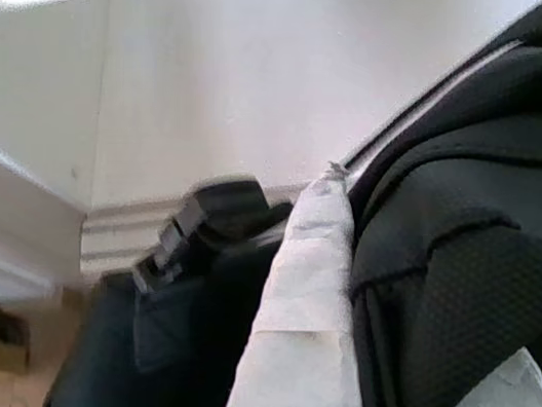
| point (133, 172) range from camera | 40.5 inches. |
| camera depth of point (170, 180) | 39.4 inches. |
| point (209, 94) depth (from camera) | 40.8 inches. |
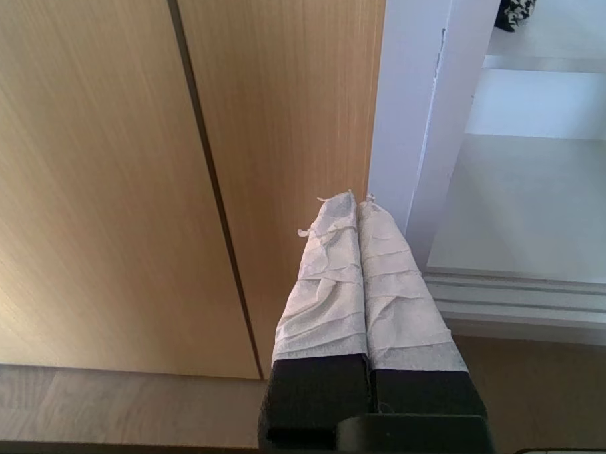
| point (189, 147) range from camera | 16.3 inches. |
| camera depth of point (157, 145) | 16.4 inches. |
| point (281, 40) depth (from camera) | 13.1 inches. |
